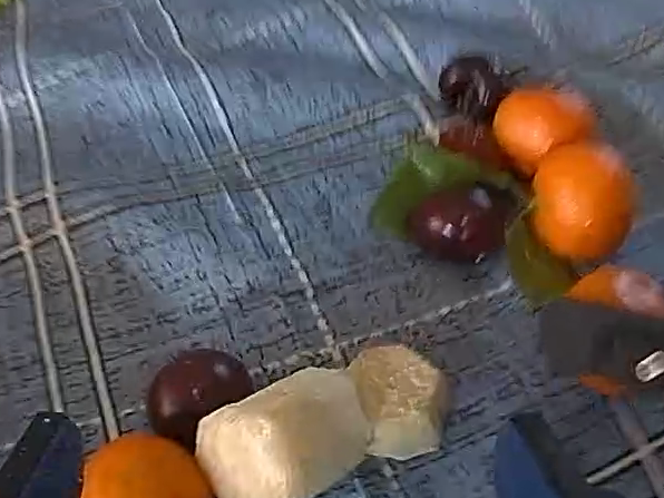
From this photo, how wide is the dark maroon round fruit at pixel (457, 226) (centimeters)? Answer: 3.1
Along the viewing direction, how far away is the dark maroon round fruit at pixel (457, 226) (centimeters)? Answer: 20.3
